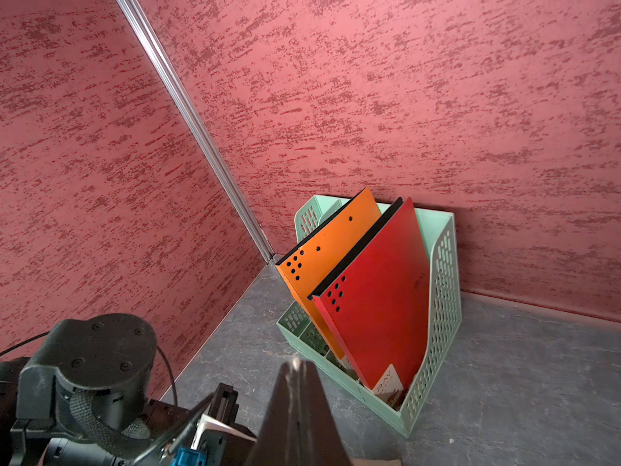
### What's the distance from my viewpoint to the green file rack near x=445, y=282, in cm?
47.8 cm.

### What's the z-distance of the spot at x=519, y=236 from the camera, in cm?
51.1 cm.

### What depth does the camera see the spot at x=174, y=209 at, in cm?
75.4 cm.

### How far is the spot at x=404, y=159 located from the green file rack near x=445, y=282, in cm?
22.7 cm.

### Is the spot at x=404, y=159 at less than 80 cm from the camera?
Yes.

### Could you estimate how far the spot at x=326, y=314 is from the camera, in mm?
380 mm.

